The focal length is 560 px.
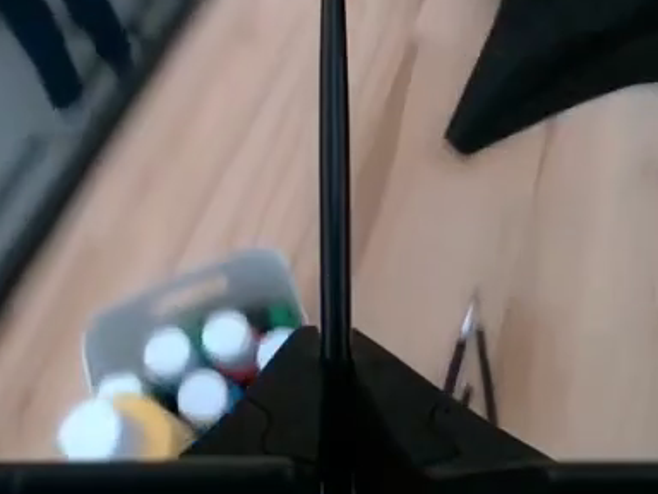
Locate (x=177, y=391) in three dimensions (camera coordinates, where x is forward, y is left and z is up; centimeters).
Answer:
(29.8, 8.4, -8.0)

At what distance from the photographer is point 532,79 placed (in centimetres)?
19.7

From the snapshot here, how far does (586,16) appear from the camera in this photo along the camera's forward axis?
18.3cm

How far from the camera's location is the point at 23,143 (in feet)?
5.87

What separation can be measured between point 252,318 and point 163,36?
370 millimetres

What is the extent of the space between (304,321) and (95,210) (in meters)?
0.25

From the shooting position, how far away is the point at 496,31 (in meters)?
0.21

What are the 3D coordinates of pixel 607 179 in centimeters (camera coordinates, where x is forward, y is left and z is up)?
(45.0, -21.4, 5.2)

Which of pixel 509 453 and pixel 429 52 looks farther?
pixel 429 52

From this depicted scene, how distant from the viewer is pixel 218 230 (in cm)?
46.4

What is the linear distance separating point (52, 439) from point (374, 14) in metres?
0.50

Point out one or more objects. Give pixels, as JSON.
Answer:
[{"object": "thin black brush", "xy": [329, 153]}]

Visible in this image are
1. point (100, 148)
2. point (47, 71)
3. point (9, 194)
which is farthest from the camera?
point (47, 71)

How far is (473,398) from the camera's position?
0.37 m

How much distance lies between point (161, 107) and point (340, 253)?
50.4 cm

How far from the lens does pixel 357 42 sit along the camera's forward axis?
0.57 metres

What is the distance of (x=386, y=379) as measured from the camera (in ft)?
0.26

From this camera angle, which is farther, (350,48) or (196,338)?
(350,48)
